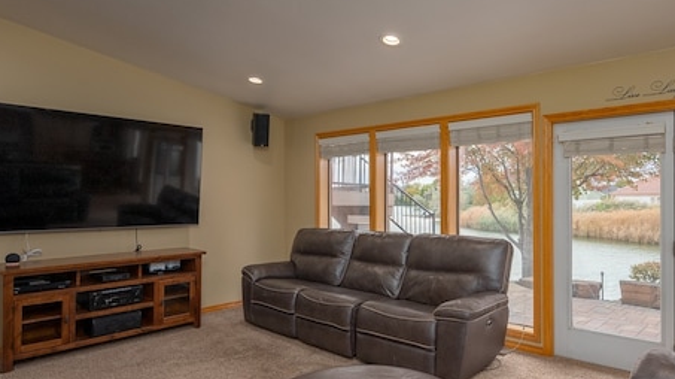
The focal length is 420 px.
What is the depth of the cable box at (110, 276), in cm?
373.8
